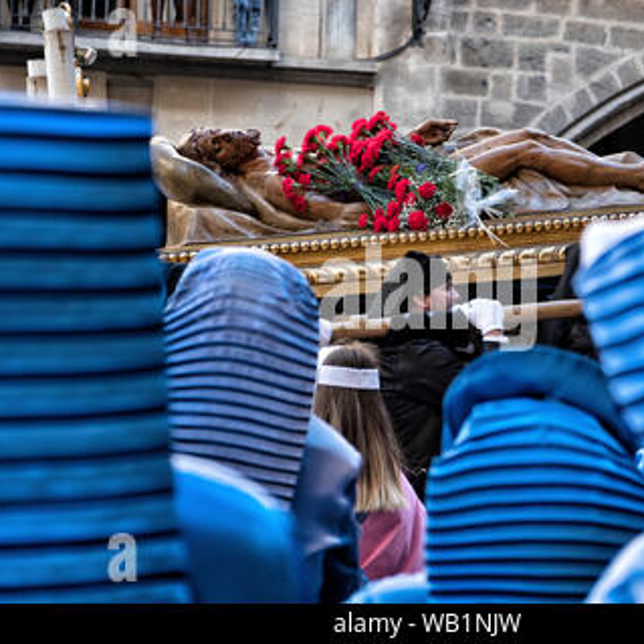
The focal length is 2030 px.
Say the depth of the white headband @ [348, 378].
Looks like 4.71 metres.

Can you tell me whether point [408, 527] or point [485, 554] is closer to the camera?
Pretty sure it's point [485, 554].

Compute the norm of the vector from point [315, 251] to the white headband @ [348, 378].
The distance is about 2.23 metres.

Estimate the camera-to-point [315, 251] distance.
It's 6.89 metres away.

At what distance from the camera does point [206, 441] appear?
I'd say 3.64 metres.

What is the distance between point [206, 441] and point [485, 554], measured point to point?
Best guess: 0.54 metres.

